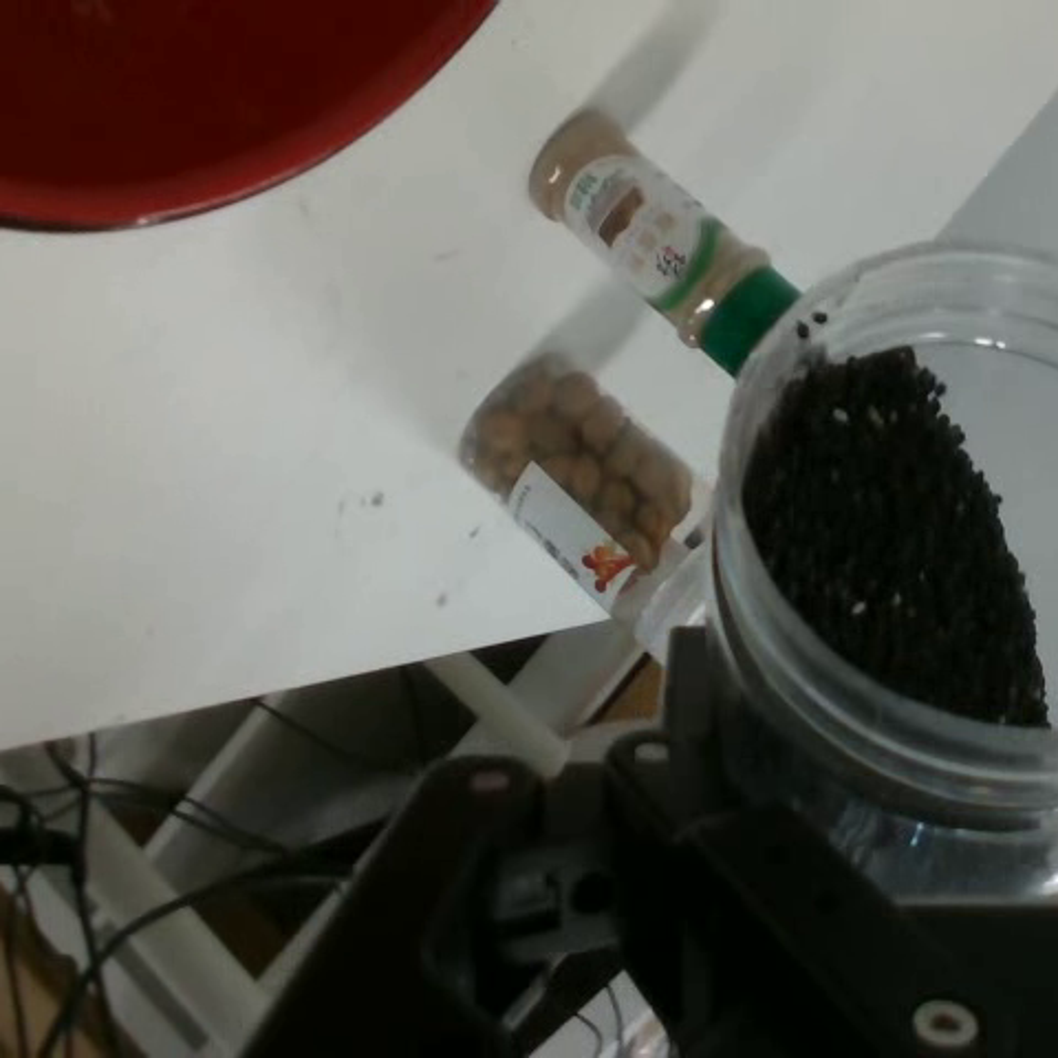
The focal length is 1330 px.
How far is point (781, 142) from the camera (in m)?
0.551
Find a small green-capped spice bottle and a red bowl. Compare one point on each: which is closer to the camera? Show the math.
Small green-capped spice bottle: at (708, 281), depth: about 40.3 cm
Red bowl: at (148, 111), depth: about 22.7 cm
Compare the depths: 22.7 < 40.3
Closer to the camera: red bowl
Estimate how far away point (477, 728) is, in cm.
131.9
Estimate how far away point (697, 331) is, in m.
0.410
